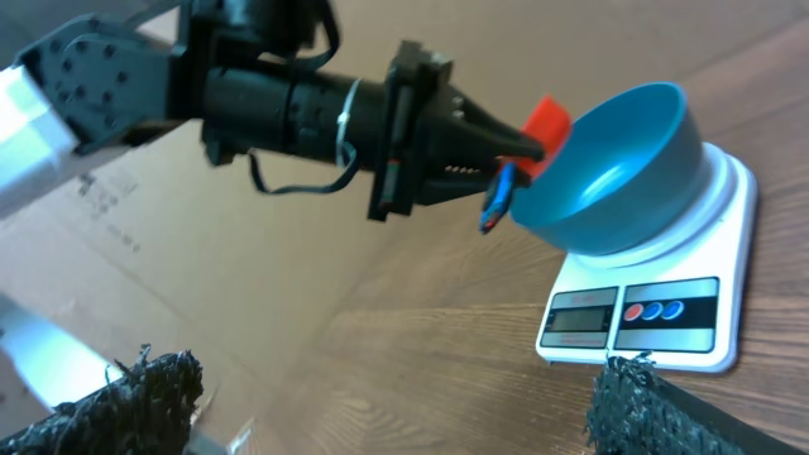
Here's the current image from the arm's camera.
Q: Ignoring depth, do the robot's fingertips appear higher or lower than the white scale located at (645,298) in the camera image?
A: lower
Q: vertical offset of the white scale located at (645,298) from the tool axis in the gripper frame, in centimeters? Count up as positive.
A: -10.6
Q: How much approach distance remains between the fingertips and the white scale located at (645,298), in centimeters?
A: 18.5
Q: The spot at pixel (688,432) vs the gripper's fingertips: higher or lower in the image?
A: lower
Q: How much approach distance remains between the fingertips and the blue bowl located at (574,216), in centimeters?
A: 20.6
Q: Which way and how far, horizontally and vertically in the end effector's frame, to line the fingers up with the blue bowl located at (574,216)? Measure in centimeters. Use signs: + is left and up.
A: (-12.6, -4.8)
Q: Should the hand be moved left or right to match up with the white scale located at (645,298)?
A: right
